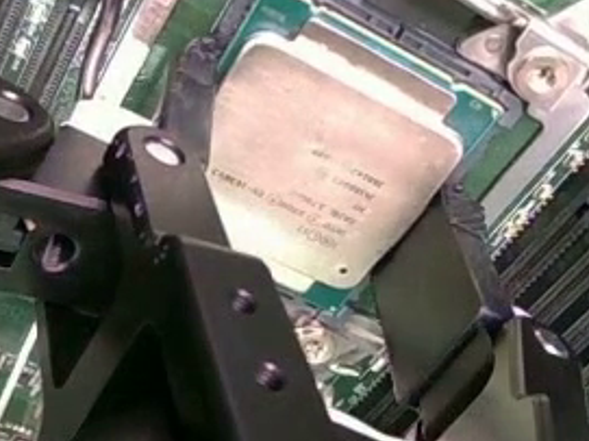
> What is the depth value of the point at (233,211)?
15.2 cm
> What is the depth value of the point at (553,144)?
15.3 cm
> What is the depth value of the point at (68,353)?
11.2 cm
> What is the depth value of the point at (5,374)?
18.8 cm
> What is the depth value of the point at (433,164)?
14.7 cm
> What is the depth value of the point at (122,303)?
10.0 cm
